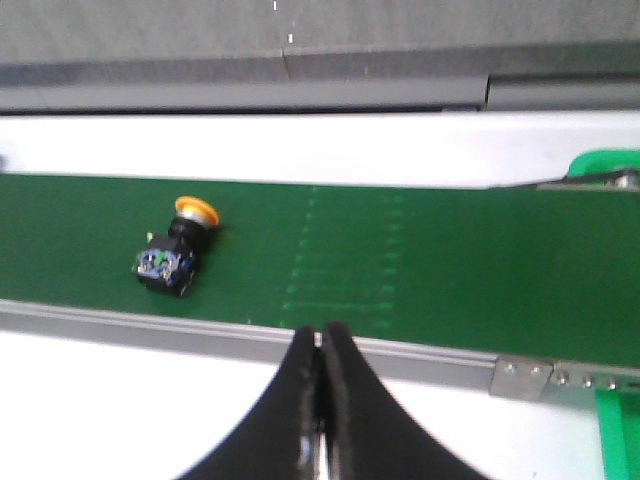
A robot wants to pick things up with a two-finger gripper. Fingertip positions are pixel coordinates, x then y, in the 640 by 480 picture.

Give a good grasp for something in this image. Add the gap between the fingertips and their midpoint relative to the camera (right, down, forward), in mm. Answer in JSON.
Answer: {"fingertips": [[140, 245], [218, 257]], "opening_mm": 74, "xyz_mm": [-115, 19, 410]}

